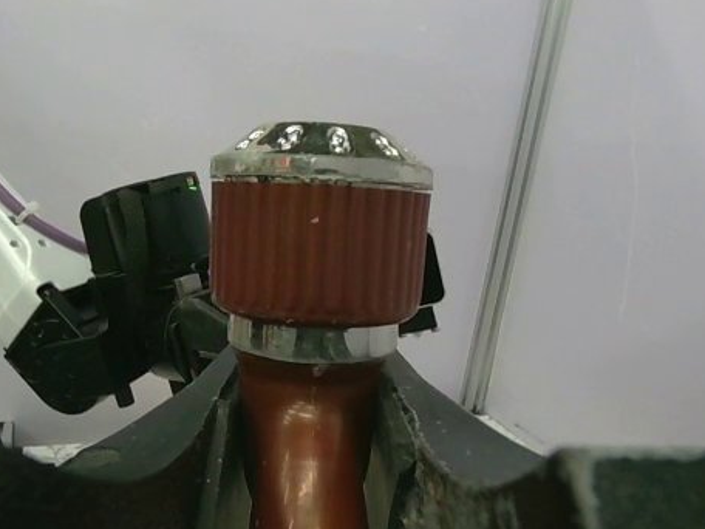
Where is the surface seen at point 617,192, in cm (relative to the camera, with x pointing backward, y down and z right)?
(-83.3, -9.6, 35.4)

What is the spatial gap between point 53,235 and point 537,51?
2.595ft

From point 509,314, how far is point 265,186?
3.157ft

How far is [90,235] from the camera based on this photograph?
334 millimetres

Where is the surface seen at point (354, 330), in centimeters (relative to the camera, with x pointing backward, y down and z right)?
(-9.8, 1.1, 0.0)

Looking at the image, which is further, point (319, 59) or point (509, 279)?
point (509, 279)

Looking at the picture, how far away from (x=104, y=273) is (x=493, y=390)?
32.52 inches

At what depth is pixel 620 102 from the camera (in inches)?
32.77

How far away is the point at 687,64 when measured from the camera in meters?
0.751

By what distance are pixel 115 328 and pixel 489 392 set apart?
82.7cm

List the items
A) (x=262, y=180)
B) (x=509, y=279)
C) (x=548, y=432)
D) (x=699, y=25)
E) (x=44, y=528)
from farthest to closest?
1. (x=509, y=279)
2. (x=548, y=432)
3. (x=699, y=25)
4. (x=262, y=180)
5. (x=44, y=528)

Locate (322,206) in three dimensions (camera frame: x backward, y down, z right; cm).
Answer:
(-9.4, -0.9, -0.5)

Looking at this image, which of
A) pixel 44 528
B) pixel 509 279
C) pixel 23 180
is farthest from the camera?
pixel 509 279

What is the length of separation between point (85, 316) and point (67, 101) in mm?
439

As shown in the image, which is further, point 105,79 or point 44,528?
point 105,79

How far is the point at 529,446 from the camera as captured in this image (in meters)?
0.925

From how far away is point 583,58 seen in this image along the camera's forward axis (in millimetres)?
890

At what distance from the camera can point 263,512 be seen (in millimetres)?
96

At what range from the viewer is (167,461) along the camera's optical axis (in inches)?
2.71

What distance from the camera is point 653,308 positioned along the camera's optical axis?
0.781 m

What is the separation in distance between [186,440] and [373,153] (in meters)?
0.052

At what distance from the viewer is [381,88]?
84.9 cm

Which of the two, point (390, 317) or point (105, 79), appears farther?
point (105, 79)
